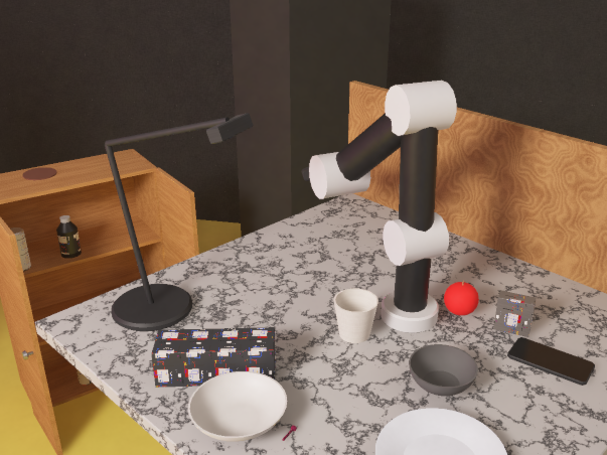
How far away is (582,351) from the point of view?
1256 mm

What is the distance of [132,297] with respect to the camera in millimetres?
1408

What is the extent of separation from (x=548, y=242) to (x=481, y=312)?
0.27 m

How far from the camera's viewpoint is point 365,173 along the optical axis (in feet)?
4.26

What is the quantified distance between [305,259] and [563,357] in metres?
0.62

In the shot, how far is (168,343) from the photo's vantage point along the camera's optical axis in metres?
1.17

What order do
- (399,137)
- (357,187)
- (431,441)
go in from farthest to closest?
1. (357,187)
2. (399,137)
3. (431,441)

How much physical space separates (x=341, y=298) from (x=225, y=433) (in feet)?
1.18

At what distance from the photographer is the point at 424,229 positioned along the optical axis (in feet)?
4.07

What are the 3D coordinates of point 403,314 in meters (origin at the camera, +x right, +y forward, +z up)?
(0.196, 1.313, -0.171)

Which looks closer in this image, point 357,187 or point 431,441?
point 431,441

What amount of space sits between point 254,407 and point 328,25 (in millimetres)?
1445

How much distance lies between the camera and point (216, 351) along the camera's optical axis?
115.3cm

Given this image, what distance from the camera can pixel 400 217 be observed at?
125.7 cm

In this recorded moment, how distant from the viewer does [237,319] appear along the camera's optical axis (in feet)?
4.48

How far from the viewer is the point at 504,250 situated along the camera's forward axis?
1602 millimetres

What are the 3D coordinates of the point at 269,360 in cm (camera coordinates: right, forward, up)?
(-5.8, 116.3, -22.9)

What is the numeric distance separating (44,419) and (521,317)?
160.5 cm

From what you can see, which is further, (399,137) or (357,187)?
(357,187)

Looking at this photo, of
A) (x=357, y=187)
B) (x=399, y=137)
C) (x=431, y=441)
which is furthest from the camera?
(x=357, y=187)

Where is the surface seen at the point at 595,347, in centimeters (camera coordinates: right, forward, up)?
(56.3, 126.7, -23.2)

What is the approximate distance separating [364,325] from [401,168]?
30.3 cm
